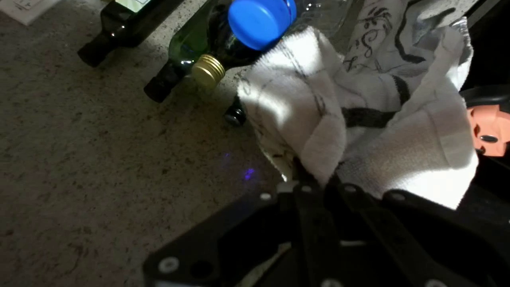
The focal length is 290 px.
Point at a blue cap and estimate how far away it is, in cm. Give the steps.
Position in the image: (261, 18)
Endpoints: (230, 25), (289, 25)
Size in the image = 289 - 230 = 59 px
Actual size ~ 4.1 cm
Depth = focal length * actual size / size in the image = 290 * 4.1 / 59 = 20.2 cm
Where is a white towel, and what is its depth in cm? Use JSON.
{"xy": [358, 112], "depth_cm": 17.9}
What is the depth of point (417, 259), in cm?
7.8
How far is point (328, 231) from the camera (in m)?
0.093
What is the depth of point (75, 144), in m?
0.417
